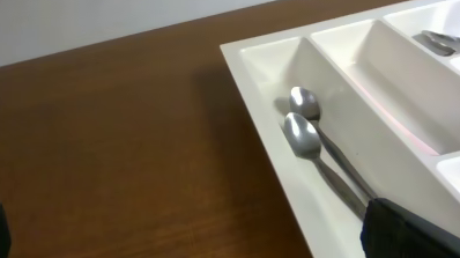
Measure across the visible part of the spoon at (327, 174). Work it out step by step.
Physical size: about 9.1 cm
Edge pixels: (288, 115), (349, 208)
Size in the image = sqrt((349 - 288)^2 + (208 - 115)^2) = 111 px
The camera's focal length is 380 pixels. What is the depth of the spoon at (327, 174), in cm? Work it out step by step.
Depth = focal length * physical size / size in the image = 380 * 9.1 / 111 = 31.2 cm
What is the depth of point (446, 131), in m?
0.318
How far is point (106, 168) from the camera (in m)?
0.368
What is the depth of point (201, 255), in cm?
27.0
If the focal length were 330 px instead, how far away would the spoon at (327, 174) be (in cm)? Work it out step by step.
Depth = focal length * physical size / size in the image = 330 * 9.1 / 111 = 27.1 cm
